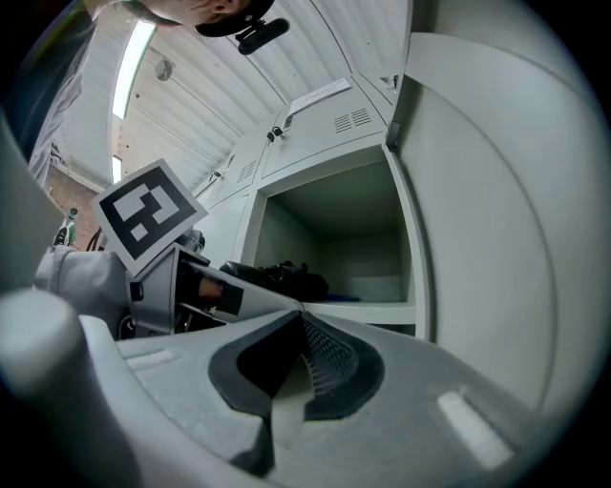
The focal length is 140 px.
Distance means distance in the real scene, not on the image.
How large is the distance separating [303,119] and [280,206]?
9.48 inches

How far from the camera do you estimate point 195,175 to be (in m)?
2.08

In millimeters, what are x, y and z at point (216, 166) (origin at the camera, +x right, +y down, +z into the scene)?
(-1419, -1209, 1936)

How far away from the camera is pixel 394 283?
16.52 inches

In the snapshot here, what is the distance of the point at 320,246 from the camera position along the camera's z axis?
0.57 m

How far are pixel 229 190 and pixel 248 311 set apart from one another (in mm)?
382

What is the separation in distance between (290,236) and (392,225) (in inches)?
12.86

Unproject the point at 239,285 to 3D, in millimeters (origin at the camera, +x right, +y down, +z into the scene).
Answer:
(-48, 32, 98)

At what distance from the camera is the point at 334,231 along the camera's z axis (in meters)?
0.50

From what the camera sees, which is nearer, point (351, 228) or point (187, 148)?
point (351, 228)

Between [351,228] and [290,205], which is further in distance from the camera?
[351,228]

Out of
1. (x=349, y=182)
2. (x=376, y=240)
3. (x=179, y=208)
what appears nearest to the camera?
(x=179, y=208)

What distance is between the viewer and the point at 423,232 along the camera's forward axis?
0.11 meters

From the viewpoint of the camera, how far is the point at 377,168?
0.23m

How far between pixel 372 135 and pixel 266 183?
20.7 centimetres

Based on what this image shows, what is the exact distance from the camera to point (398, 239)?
41.7 centimetres

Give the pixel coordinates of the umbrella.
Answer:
[282,277]

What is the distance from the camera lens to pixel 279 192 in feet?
0.91
